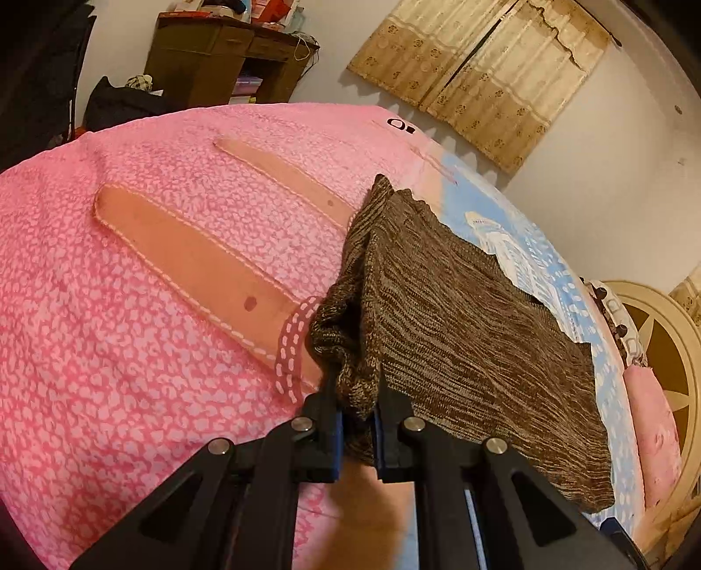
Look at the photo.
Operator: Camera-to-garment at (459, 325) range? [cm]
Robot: Approximately 20.7 cm.
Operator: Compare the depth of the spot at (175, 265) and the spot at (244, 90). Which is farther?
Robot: The spot at (244, 90).
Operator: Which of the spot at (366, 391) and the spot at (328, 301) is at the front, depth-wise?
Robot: The spot at (366, 391).
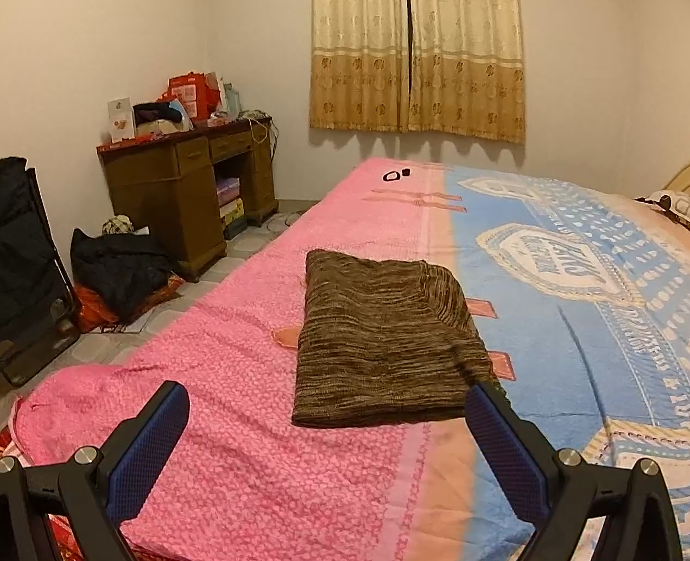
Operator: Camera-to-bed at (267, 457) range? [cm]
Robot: Approximately 22.5 cm.
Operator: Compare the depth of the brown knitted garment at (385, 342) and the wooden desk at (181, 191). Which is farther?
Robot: The wooden desk.
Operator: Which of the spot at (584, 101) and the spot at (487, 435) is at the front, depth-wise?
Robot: The spot at (487, 435).
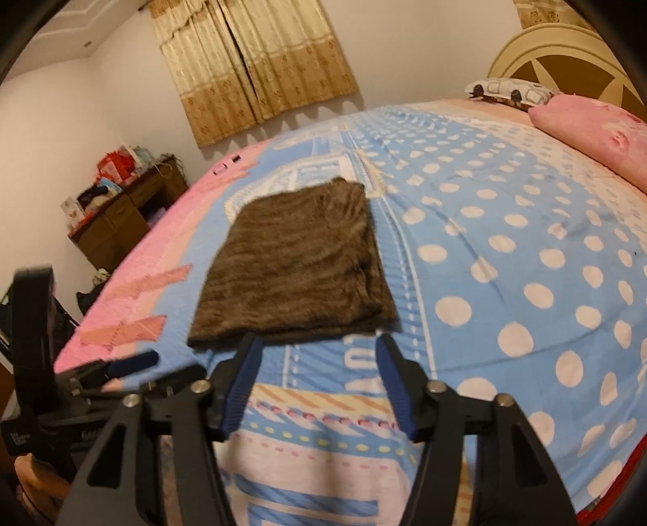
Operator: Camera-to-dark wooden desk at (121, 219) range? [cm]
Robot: Approximately 136.5 cm.
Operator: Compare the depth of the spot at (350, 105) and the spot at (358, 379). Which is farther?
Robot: The spot at (350, 105).
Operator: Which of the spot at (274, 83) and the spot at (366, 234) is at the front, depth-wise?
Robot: The spot at (366, 234).
